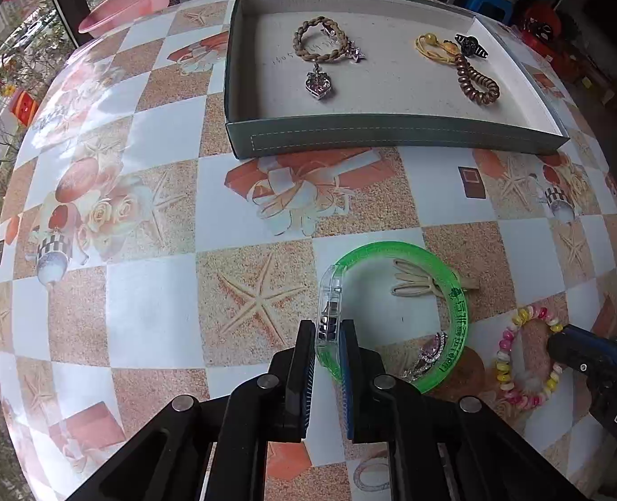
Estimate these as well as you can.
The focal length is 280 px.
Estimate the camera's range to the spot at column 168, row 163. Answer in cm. 16.2 cm.
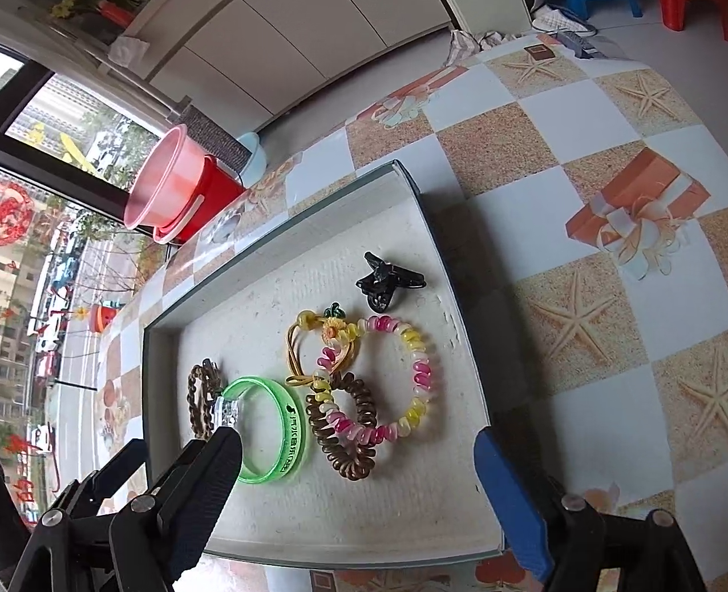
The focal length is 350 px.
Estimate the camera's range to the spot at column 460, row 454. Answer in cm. 15.7 cm.
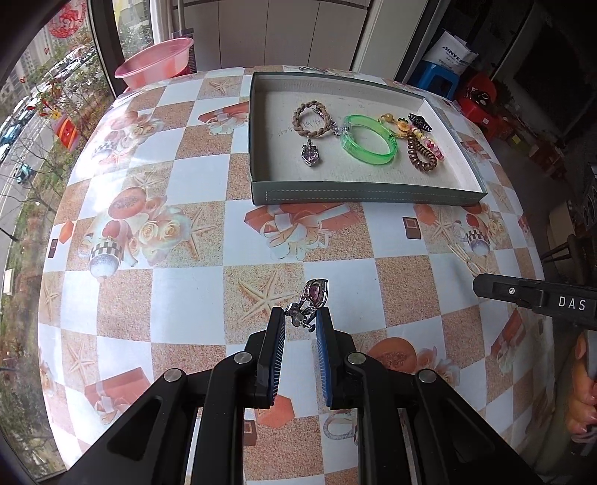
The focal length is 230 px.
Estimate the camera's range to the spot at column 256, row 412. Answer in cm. 14.4 cm.
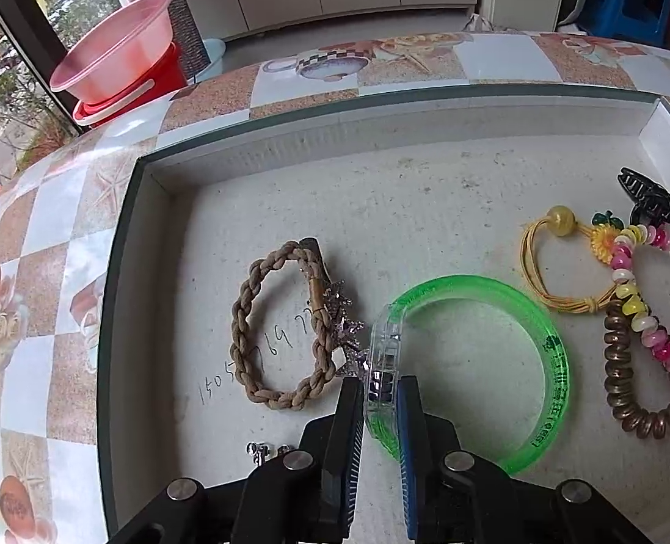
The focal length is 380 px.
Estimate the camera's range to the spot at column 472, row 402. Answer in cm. 12.4 cm.
